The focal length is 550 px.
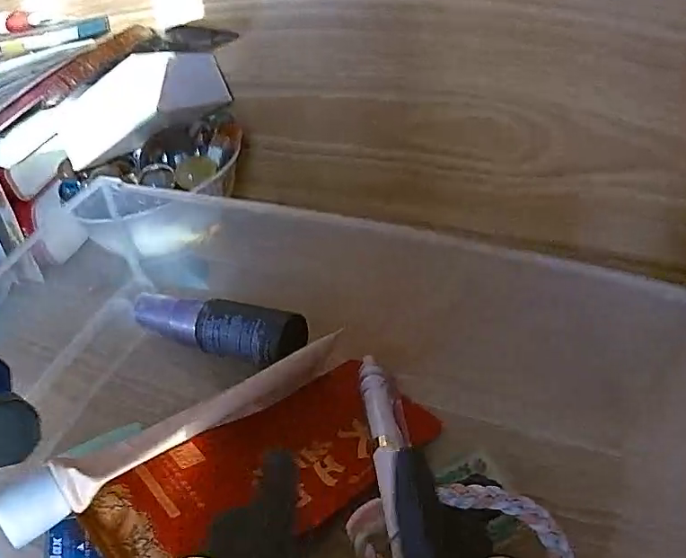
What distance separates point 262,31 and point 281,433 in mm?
214

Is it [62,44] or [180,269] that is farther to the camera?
[62,44]

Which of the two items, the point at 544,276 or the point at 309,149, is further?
the point at 309,149

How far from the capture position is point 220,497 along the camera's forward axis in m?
0.167

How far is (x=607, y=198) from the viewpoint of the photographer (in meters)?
0.271

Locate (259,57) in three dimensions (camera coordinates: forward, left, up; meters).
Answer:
(0.296, 0.046, 0.126)

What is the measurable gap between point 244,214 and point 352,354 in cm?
7.6

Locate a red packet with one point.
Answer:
[242,471]

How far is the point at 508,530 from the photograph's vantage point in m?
0.164

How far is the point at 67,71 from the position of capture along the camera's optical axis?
0.248m

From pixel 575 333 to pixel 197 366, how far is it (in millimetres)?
165

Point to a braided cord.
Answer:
(519, 509)

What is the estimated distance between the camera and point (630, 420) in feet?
0.628

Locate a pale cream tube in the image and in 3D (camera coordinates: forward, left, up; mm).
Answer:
(169, 437), at (182, 61, -54)

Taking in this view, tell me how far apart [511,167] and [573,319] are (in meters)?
0.127

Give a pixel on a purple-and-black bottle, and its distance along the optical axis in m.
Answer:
[220, 327], 0.231 m

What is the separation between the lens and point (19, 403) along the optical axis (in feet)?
0.394

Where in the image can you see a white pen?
(382, 420)

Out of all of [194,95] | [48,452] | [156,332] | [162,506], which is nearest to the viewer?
[162,506]

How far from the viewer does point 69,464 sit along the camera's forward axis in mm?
165

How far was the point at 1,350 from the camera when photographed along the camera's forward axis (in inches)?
7.91

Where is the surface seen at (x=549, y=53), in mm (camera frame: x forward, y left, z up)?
(238, -98, 110)
